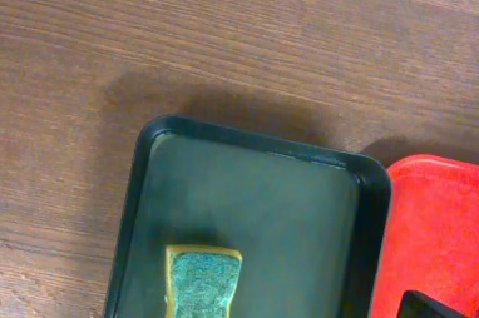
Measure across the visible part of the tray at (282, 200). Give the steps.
Real span ≈ 19.4 cm
Edge pixels: (116, 253), (368, 303)
Span in the image = √((368 - 116)² + (303 - 253)²) = 257 px
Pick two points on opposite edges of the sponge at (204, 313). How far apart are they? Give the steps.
Real span ≈ 4.7 cm
Edge pixels: (165, 310), (229, 316)
Span in the image = √((229 - 165)² + (316 - 310)²) = 64 px
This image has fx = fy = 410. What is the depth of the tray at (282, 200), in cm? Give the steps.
Distance = focal length × real span / span in the image = 410 × 19.4 / 257 = 30.9 cm
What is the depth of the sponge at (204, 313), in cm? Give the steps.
Distance = focal length × real span / span in the image = 410 × 4.7 / 64 = 30.1 cm
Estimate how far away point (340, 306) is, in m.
0.326
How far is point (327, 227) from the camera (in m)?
0.331
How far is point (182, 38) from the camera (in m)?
0.336
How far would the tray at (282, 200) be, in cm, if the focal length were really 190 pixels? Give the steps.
Distance = focal length × real span / span in the image = 190 × 19.4 / 257 = 14.3 cm
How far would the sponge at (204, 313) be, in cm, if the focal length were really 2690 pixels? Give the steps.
Distance = focal length × real span / span in the image = 2690 × 4.7 / 64 = 197.5 cm
